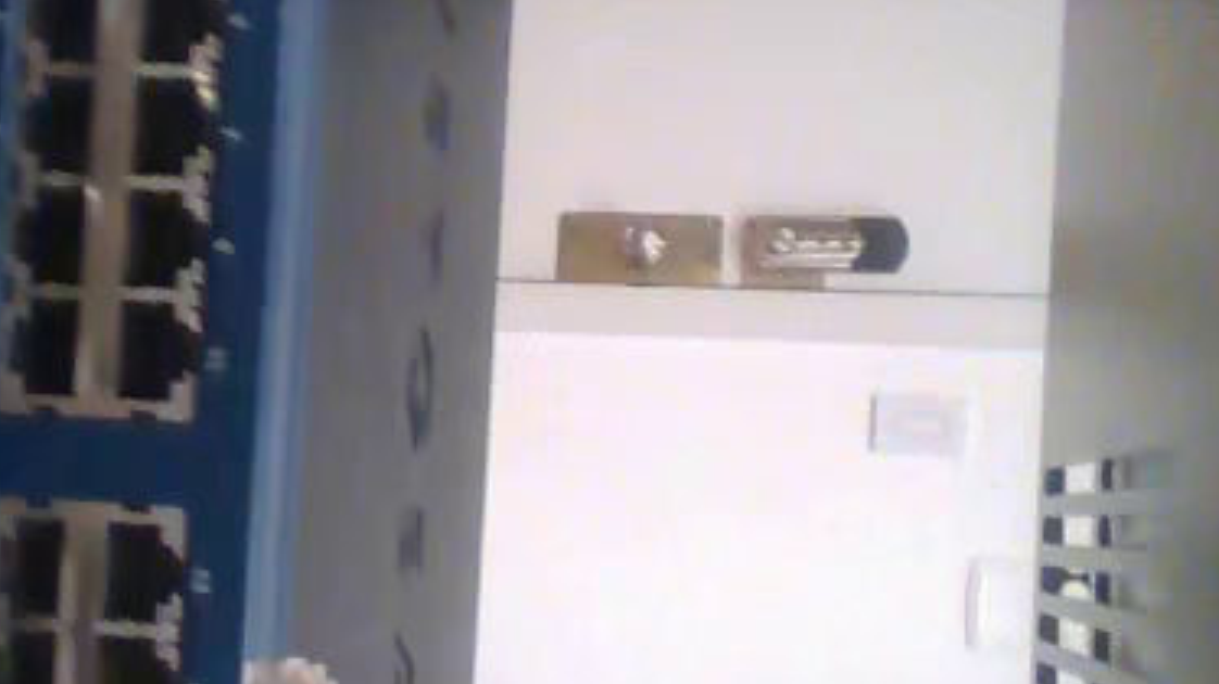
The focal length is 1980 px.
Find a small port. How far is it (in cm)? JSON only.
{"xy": [141, 584], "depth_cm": 24.8}
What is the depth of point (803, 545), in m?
2.136
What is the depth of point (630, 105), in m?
2.072
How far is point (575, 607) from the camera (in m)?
2.140
